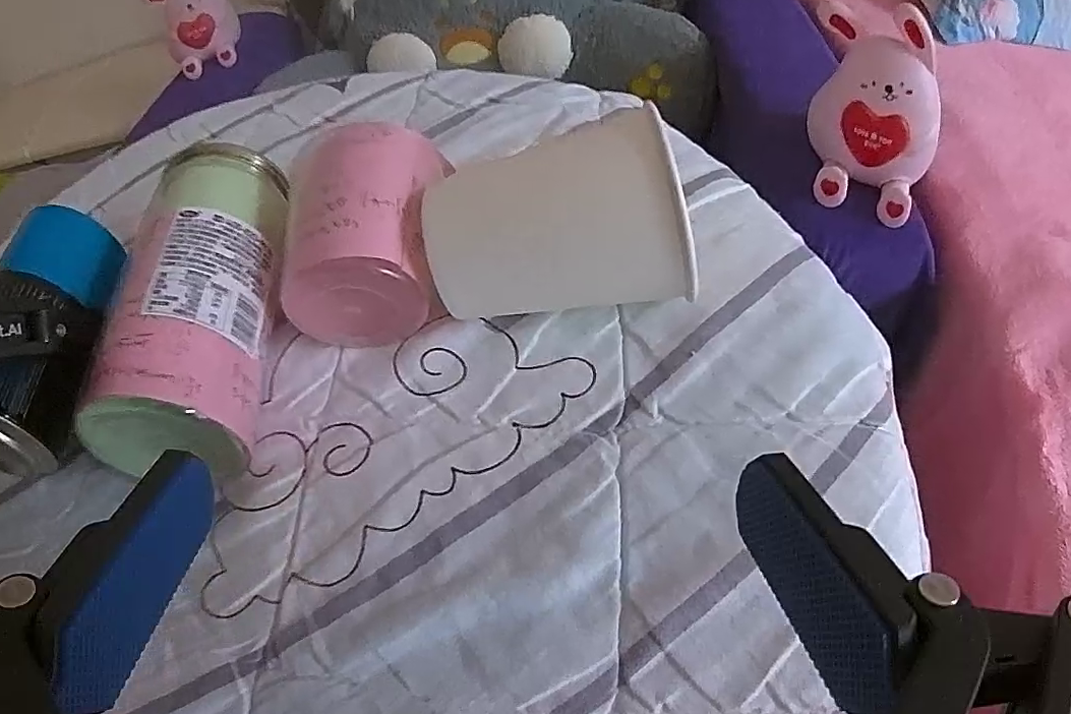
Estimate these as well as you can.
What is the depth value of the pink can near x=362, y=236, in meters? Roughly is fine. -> 0.22
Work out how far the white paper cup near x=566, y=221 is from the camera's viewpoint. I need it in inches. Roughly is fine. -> 8
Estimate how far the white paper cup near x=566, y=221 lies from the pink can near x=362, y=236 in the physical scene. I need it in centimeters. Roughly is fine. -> 7
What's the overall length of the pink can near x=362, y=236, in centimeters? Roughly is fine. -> 9
